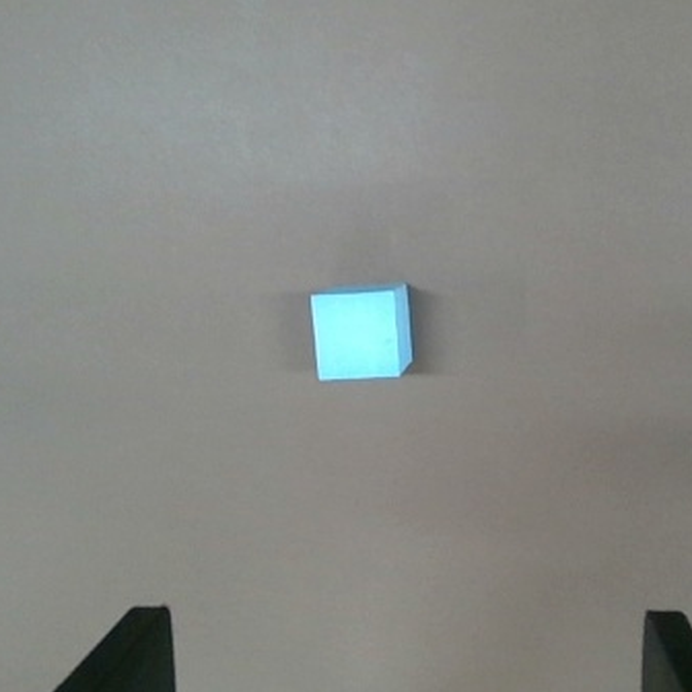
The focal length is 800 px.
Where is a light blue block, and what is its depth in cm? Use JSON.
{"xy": [361, 324], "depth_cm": 56.0}
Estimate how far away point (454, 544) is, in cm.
64.9
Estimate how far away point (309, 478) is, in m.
0.648
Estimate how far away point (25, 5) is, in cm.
59.8
